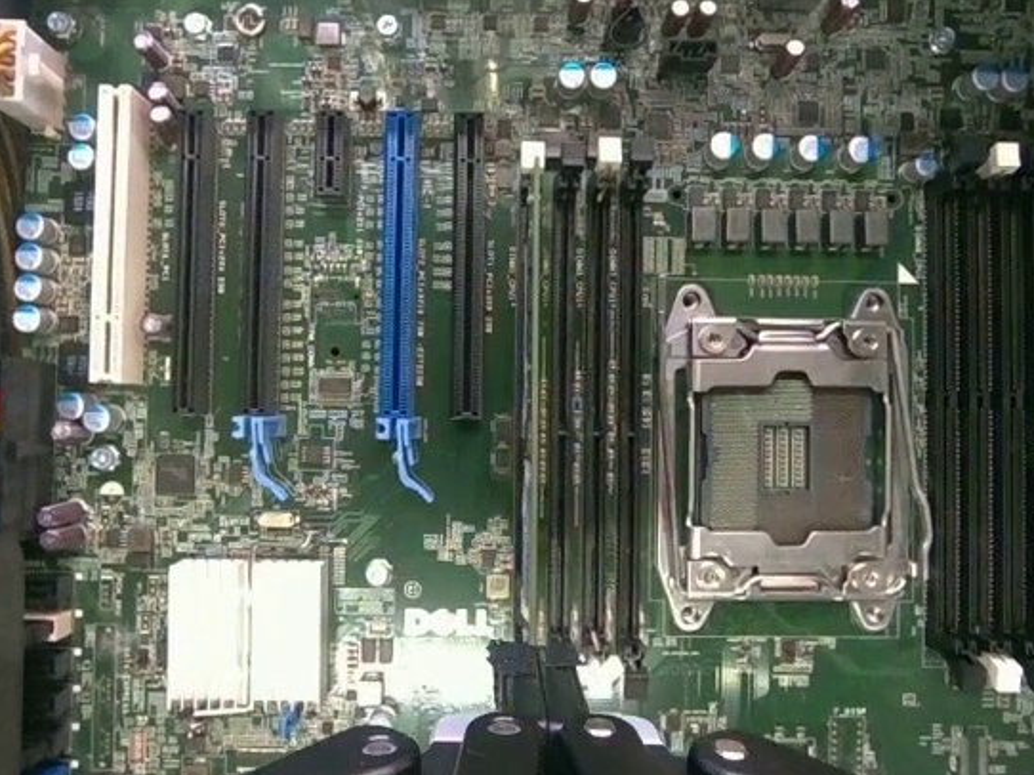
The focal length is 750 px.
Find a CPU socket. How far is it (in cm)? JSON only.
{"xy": [786, 451], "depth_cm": 22.4}
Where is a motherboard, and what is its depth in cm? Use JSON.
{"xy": [582, 308], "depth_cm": 22.5}
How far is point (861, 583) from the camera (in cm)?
22.0
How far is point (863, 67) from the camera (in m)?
0.230
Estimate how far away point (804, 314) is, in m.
0.227
